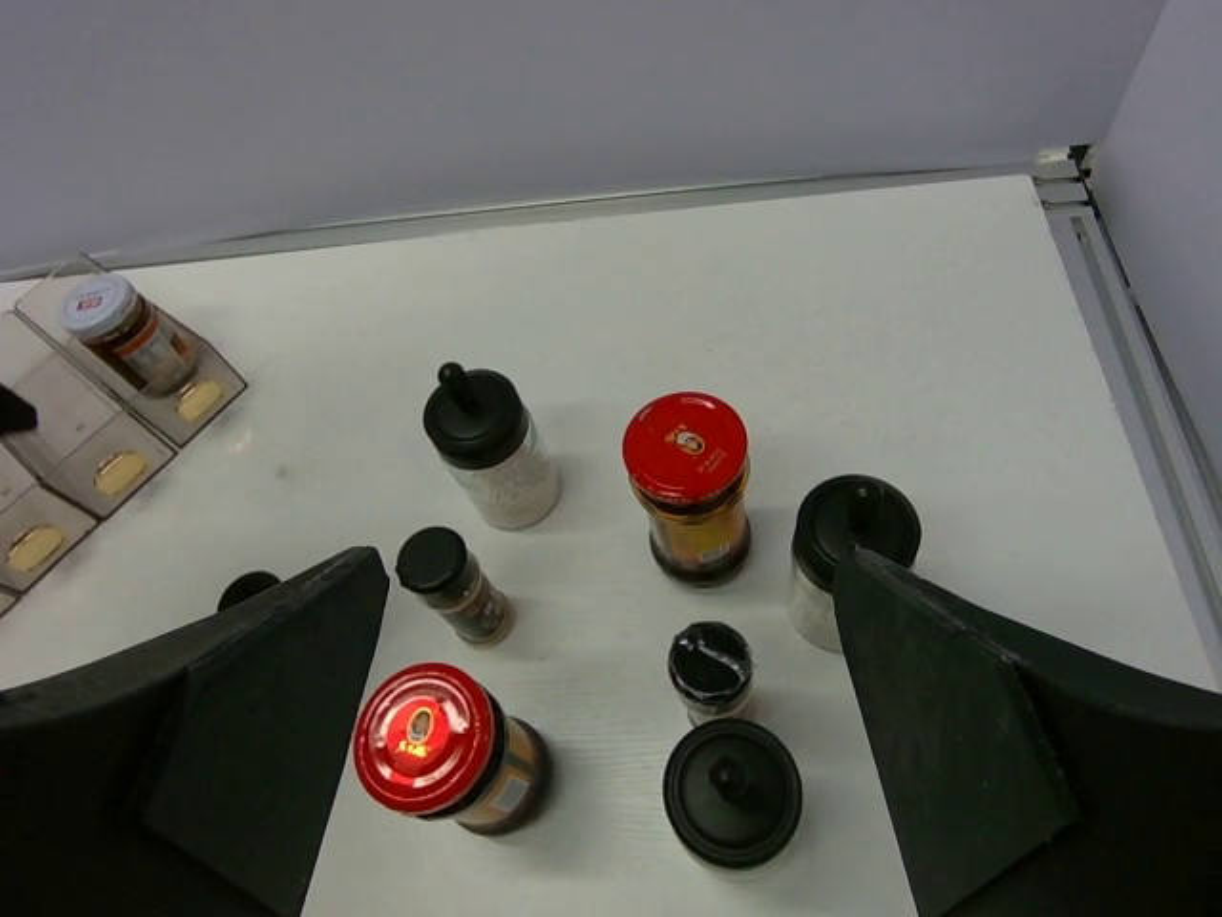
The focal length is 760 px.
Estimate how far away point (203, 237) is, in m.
0.803
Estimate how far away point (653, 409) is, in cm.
40.5
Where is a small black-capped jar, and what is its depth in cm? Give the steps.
Pixel: (711, 673)
Edge pixels: (671, 678), (753, 660)
Size in pixels = sqrt((753 - 671)**2 + (678 - 660)**2) = 84 px
Physical size ~ 4.0 cm
Distance from the camera = focal length * physical size / size in pixels = 760 * 4.0 / 84 = 36.2 cm
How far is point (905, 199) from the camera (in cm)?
63.6
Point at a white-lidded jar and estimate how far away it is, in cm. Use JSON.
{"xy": [115, 329], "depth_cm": 59.7}
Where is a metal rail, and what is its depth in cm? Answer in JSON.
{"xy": [1127, 363], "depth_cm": 54.5}
